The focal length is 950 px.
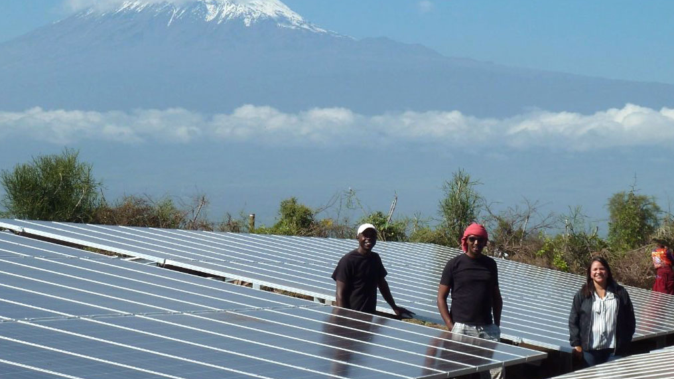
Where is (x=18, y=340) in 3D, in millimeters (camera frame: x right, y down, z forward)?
(-2416, 1149, 7309)

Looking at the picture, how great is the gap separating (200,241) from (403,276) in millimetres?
4079

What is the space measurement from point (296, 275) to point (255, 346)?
231 inches

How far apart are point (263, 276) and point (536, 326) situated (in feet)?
12.9

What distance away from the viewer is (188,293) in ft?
36.1

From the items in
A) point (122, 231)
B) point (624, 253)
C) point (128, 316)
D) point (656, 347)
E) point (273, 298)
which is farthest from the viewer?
point (624, 253)

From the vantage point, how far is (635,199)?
142ft

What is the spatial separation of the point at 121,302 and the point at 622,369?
4937mm

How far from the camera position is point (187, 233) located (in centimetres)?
1908

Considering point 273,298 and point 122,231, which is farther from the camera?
point 122,231

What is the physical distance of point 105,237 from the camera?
16.5 metres

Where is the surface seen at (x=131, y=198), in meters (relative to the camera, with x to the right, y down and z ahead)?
(-6.46, 0.27, 30.06)

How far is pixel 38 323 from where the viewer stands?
8.07 metres

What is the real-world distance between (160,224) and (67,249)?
16.2 metres

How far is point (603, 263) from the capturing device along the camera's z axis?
9.95m

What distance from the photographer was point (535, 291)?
55.8 ft

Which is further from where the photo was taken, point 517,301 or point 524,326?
point 517,301

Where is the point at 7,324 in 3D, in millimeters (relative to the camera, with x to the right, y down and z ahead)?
(-2685, 1104, 7849)

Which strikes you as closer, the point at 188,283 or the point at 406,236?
the point at 188,283

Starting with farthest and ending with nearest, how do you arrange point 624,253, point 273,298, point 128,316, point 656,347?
point 624,253
point 656,347
point 273,298
point 128,316

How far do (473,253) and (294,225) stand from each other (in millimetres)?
20591

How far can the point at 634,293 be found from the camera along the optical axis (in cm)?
1916

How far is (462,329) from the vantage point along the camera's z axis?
32.7 feet
